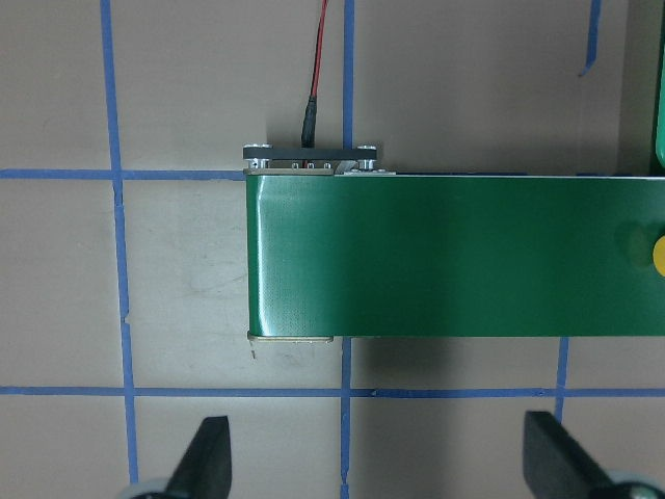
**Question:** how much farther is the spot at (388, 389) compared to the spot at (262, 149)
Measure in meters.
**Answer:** Around 0.109 m.

